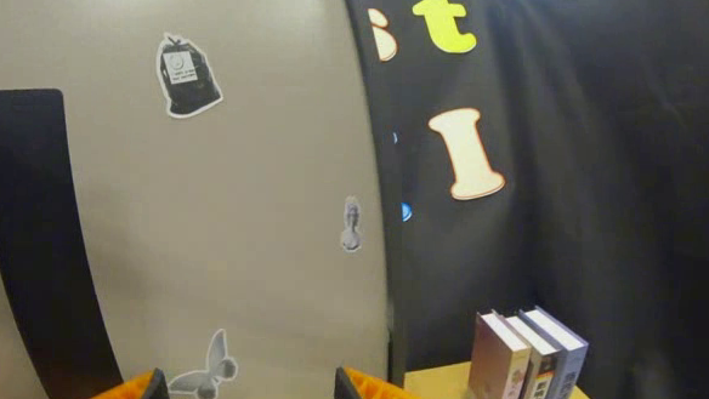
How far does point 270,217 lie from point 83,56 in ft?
0.49

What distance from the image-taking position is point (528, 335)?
1.598ft

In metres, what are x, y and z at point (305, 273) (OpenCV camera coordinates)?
(-0.033, 0.058, 0.263)

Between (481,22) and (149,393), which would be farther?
(481,22)

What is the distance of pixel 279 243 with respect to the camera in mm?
238

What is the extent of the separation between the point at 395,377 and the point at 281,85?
0.37 meters

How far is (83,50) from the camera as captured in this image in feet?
0.39

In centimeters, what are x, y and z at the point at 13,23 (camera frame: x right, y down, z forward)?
(-11.9, -7.8, 8.7)

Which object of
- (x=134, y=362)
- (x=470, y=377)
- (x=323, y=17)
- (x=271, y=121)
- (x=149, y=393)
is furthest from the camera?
(x=470, y=377)

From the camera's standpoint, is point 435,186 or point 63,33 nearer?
point 63,33

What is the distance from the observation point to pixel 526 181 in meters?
1.03

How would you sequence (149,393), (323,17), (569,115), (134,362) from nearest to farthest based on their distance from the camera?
(149,393), (134,362), (323,17), (569,115)

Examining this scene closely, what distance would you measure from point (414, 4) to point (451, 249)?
857mm

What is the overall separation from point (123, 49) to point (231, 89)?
0.238ft

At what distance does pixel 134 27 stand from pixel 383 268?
32.2 centimetres

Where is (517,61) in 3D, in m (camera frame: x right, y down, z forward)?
(0.533, -0.466, 1.058)

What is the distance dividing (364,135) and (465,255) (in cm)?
72.6

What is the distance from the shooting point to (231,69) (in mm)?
202

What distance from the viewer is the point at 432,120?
3.444 feet

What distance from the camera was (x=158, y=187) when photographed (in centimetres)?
15.6

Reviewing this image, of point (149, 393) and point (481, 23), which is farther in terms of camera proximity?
point (481, 23)

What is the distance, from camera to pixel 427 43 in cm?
109.2

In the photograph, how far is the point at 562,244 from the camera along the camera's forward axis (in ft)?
3.04
